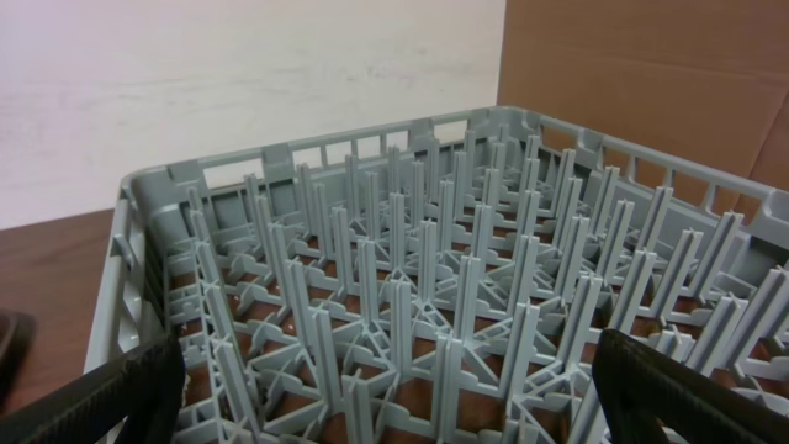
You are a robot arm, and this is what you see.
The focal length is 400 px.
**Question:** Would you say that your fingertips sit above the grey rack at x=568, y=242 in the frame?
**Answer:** No.

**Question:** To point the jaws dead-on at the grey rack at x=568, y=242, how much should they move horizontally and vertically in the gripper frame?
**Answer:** Right by 14.6cm, then down by 8.2cm.

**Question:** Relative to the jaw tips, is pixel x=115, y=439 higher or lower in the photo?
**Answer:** Lower.

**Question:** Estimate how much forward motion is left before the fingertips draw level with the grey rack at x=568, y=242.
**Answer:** Roughly 22.2cm.

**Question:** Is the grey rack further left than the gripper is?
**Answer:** No.

